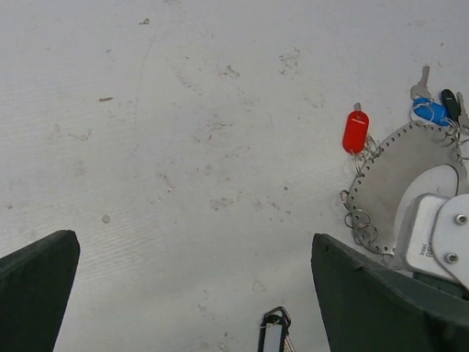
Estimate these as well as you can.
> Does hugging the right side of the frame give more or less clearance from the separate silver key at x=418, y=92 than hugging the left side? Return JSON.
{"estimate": "less"}
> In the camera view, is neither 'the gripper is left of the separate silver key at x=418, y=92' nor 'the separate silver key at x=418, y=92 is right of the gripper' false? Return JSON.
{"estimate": "yes"}
